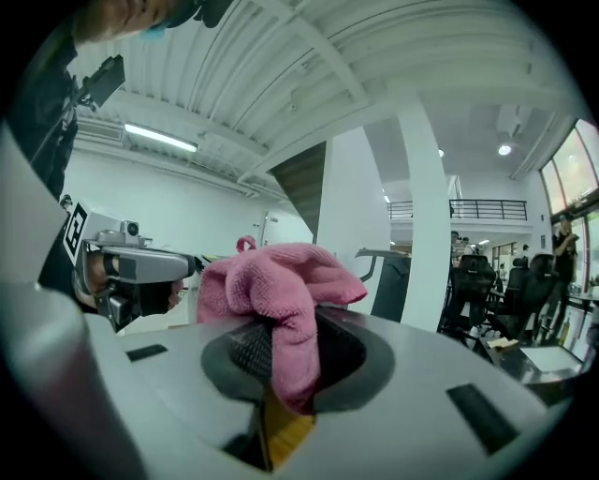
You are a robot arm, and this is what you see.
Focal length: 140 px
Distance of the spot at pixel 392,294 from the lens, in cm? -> 105.1 cm
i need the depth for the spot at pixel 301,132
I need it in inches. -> 61.3 in
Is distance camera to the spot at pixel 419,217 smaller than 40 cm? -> Nope
